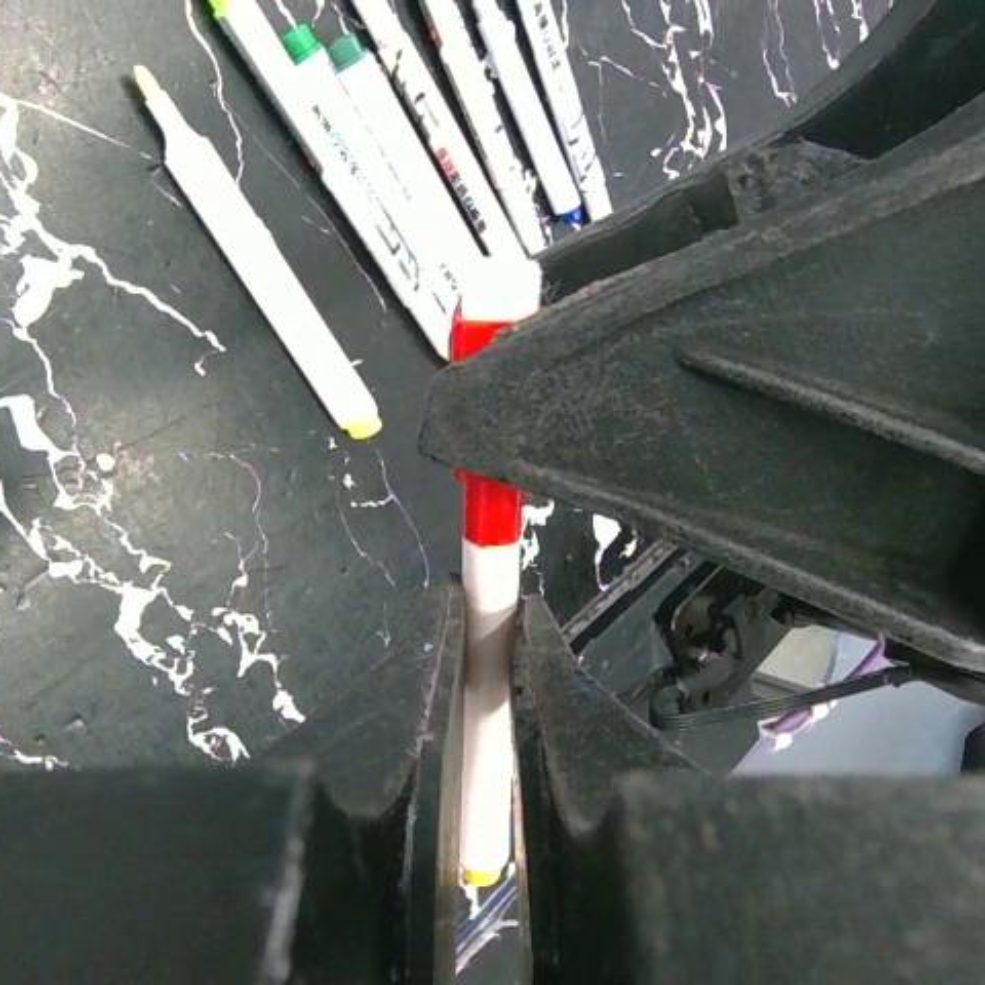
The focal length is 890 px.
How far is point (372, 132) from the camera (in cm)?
25.2
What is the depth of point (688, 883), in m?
0.031
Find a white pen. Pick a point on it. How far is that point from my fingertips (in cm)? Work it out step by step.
Where the fingertips would meet: pixel (487, 613), depth ≈ 14.9 cm
White pen: pixel (198, 169), depth ≈ 22.5 cm
Forward = object depth − fingertip depth = 22.5 − 14.9 = 7.6 cm
Right of the fingertips ≈ -7.5 cm
Down from the fingertips ≈ -10.3 cm
Distance = √(forward² + right² + down²) = √(7.6² + (-7.5)² + (-10.3)²) = 14.8 cm
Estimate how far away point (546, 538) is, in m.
0.336
